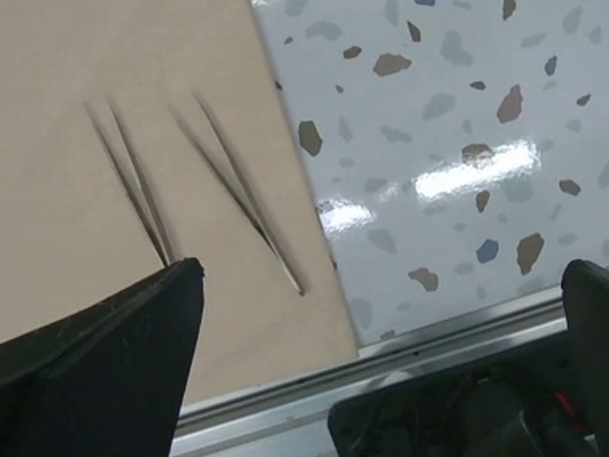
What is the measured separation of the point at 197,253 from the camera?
1.243 feet

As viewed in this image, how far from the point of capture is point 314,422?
0.405m

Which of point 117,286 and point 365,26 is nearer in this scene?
point 365,26

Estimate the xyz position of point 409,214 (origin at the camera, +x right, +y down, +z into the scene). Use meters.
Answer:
(0.062, -0.008, 0.367)

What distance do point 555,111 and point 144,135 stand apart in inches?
9.19

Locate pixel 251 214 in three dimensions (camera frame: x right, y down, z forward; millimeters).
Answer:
(-30, -8, 371)

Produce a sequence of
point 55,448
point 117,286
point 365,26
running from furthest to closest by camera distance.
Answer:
point 117,286 > point 365,26 > point 55,448

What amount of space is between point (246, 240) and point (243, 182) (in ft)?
0.113

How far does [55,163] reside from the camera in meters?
0.370

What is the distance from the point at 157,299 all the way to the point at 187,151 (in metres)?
0.247

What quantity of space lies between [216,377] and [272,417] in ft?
0.144

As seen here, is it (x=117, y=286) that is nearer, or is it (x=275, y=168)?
(x=275, y=168)

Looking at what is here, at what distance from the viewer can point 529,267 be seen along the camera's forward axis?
370mm

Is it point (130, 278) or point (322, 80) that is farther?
point (130, 278)

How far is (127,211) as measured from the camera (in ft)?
1.230

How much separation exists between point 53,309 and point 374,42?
9.61 inches

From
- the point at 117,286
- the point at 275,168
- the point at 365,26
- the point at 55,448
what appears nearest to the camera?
the point at 55,448

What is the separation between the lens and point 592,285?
4.91 inches

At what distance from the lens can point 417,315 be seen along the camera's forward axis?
38.3 centimetres

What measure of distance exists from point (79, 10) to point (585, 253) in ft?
1.049

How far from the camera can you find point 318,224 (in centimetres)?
37.0

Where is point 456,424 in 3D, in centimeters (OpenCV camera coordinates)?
(8.8, 11.4, 36.1)

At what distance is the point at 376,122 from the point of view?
35.4 centimetres
